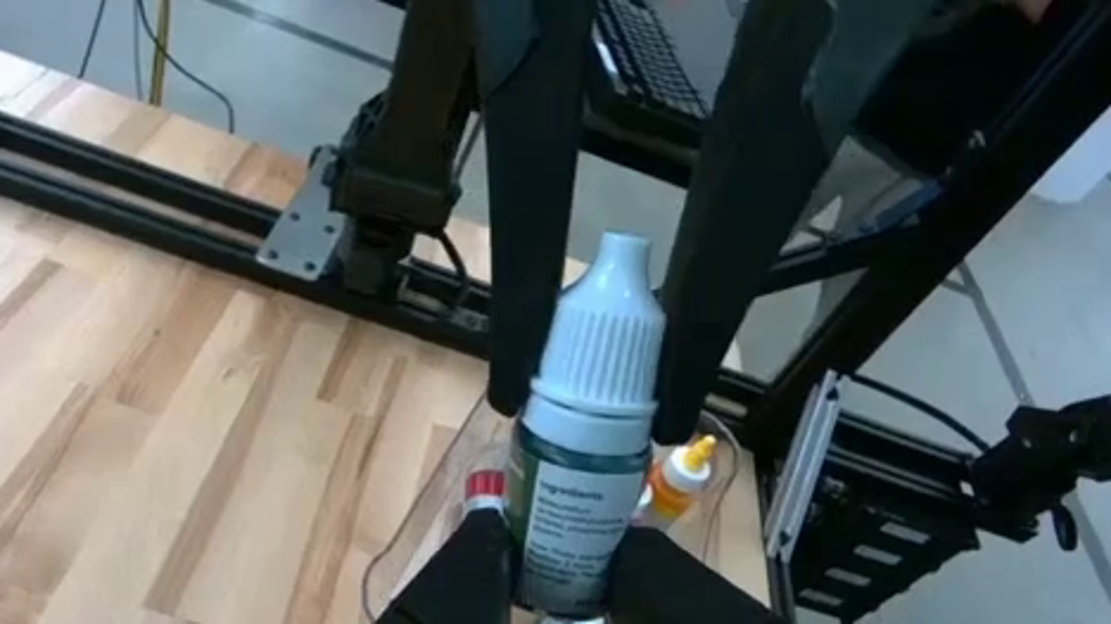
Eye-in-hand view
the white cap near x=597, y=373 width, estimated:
0.013 meters
